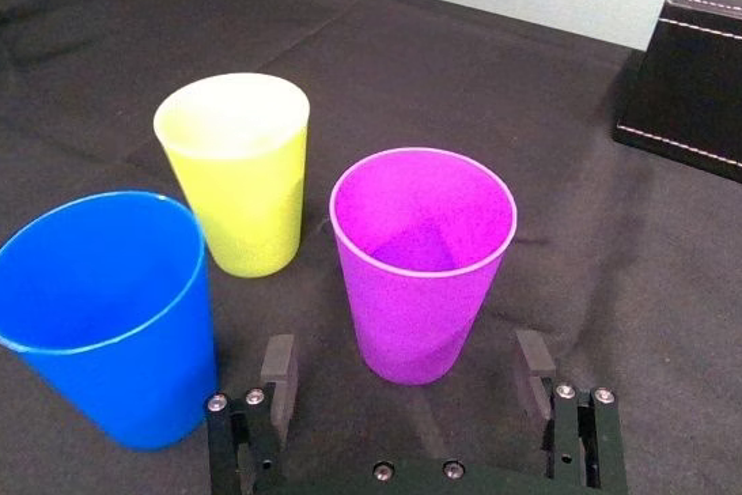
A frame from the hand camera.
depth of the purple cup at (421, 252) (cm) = 23.7
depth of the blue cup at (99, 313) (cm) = 20.7
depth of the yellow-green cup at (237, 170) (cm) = 20.6
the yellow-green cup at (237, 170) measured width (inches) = 2.1
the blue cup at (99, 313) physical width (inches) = 3.4
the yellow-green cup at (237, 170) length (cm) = 9.6
